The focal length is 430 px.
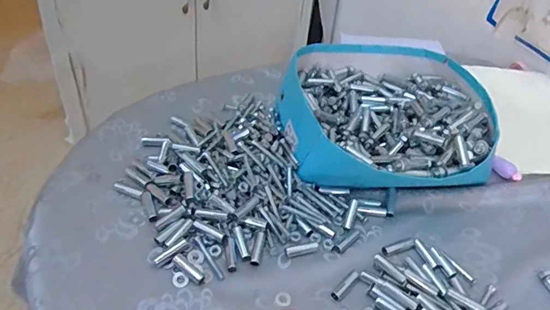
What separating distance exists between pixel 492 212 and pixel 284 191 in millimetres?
277

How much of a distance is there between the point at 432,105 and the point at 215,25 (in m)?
0.88

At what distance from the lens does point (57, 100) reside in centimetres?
163.5

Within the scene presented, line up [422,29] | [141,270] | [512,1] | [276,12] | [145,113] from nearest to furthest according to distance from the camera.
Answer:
1. [141,270]
2. [145,113]
3. [512,1]
4. [422,29]
5. [276,12]

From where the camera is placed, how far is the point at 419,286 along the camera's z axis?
46.1cm

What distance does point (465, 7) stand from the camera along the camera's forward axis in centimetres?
94.4

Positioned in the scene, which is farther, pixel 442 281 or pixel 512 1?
pixel 512 1

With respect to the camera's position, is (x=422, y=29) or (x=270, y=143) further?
(x=422, y=29)

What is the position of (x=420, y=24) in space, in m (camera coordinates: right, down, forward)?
(0.356, -0.319, 1.055)

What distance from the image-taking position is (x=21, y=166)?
152.3cm

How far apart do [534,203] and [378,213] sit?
0.746 ft

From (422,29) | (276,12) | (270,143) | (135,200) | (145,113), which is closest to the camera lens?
(135,200)

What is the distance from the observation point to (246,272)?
1.540ft

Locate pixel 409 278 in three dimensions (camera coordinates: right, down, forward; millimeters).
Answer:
(146, 133, 468)

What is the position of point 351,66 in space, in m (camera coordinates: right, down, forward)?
(0.123, -0.143, 0.697)

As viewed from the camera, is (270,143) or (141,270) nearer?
(141,270)

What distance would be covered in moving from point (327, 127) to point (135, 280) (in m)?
0.30

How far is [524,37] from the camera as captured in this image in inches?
32.80

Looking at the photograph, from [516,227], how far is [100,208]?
0.52 m

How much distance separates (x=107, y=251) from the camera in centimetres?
48.2

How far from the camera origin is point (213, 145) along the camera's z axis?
0.57 metres

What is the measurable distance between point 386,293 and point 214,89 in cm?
41.7

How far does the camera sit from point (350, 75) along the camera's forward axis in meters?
0.70
